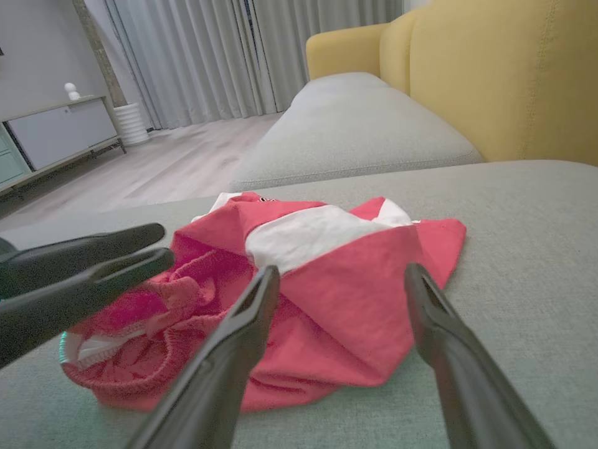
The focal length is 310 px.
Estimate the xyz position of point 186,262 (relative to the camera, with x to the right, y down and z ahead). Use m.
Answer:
(-0.080, 0.028, 0.230)

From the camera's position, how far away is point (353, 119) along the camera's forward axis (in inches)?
33.34

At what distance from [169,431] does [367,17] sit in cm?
388.5

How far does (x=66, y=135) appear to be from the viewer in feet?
8.00

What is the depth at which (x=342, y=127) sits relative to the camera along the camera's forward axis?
78.4 centimetres

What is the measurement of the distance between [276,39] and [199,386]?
391.4cm

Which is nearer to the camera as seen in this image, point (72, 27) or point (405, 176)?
point (405, 176)

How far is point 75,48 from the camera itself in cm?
304.6

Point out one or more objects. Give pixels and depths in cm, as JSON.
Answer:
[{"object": "yellow backrest", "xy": [560, 81], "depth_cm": 45.9}, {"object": "garment", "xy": [349, 305], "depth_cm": 16.9}]

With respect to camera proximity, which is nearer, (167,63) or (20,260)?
(20,260)

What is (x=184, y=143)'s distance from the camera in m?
2.98

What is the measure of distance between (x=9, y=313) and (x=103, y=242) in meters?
0.06

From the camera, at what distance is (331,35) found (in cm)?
256.2

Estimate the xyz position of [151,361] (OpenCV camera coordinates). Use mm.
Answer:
(-93, 87, 198)

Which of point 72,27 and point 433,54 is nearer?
point 433,54

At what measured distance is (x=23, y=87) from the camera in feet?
8.30

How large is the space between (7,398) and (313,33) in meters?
3.80

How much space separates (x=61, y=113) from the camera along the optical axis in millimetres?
2416
